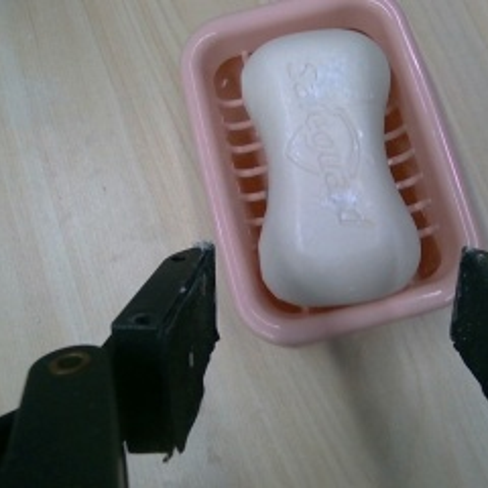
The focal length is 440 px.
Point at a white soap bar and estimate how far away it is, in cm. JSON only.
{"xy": [338, 238], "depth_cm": 13.1}
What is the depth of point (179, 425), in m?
0.07
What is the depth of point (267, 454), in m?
0.16
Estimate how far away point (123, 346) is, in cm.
6.7
